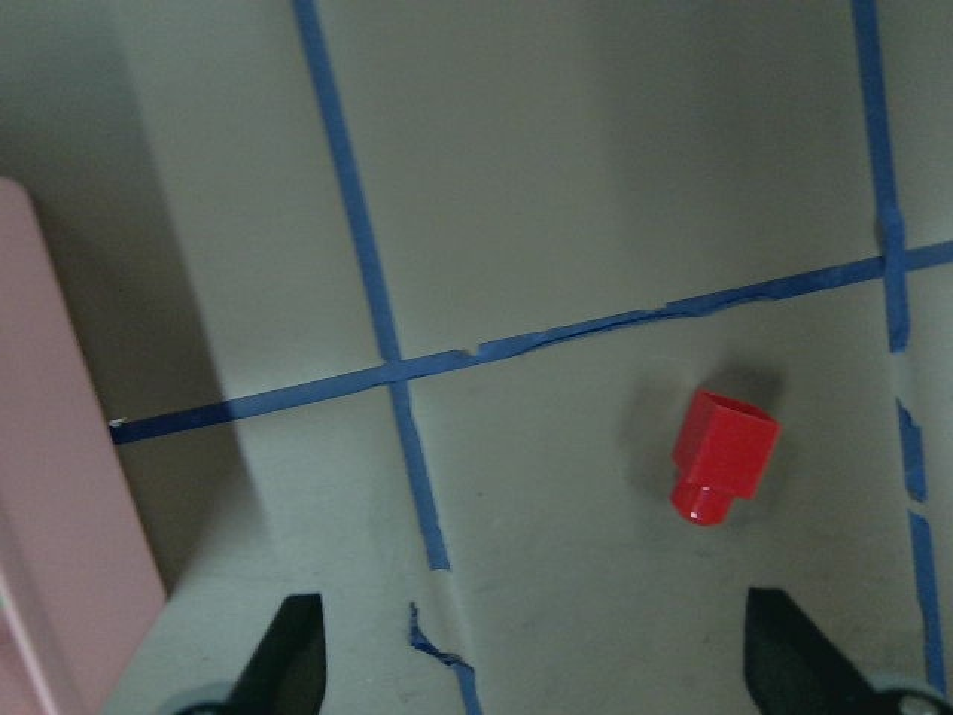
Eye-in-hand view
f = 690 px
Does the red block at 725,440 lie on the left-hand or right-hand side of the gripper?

Should be right.

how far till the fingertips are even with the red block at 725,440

Around 143 millimeters forward.

